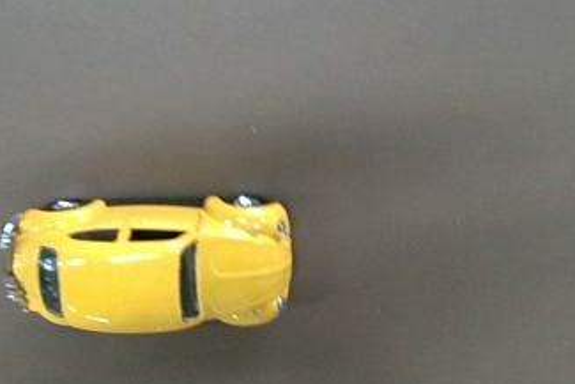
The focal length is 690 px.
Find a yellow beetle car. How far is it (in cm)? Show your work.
Position in the image: (121, 264)
Edges: (6, 267), (291, 261)
Size in the image = sqrt((291 - 6)^2 + (267 - 261)^2) = 285 px
Actual size: about 10.8 cm
Depth = focal length * actual size / size in the image = 690 * 10.8 / 285 = 26.1 cm
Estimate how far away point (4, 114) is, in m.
0.259
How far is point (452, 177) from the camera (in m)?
0.264
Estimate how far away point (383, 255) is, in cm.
27.2
